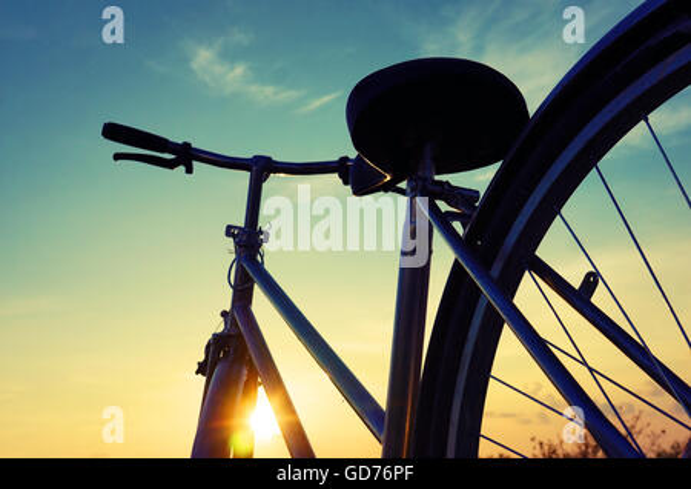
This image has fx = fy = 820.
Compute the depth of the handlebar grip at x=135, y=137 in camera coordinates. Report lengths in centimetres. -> 122.5 cm, roughly.
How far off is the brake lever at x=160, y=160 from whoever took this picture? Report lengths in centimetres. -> Roughly 127.4 cm.
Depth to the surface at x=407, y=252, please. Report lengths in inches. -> Roughly 33.8 in.
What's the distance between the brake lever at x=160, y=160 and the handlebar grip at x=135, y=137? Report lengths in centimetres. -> About 6.3 cm.
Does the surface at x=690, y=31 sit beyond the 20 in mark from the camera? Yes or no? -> Yes.
